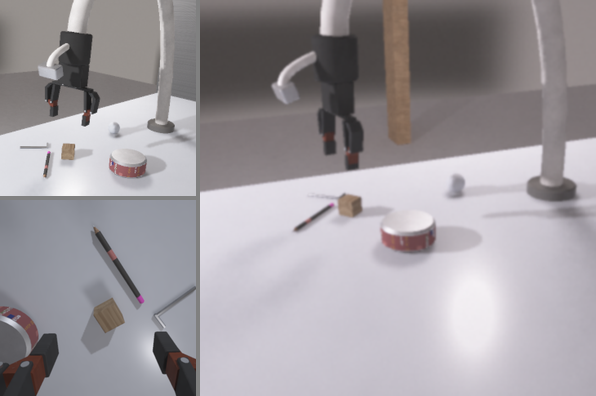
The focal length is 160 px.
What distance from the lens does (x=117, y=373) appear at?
0.265m

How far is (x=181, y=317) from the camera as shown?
0.231 meters

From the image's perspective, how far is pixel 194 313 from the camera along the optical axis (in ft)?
0.751

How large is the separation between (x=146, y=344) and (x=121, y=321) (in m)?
0.079

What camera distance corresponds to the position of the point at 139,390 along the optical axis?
276mm

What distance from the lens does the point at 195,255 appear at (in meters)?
0.203

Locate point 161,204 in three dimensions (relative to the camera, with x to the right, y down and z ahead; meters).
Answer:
(0.078, -0.114, 0.186)

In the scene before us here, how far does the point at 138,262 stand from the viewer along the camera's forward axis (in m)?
0.208

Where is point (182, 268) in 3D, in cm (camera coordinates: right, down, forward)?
(11.8, -4.0, 20.9)

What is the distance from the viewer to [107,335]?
0.242 metres

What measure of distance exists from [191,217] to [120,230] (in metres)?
0.091

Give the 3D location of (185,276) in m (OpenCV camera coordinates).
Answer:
(0.124, -0.031, 0.212)

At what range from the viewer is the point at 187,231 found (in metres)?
0.194

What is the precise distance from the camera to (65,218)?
0.636ft
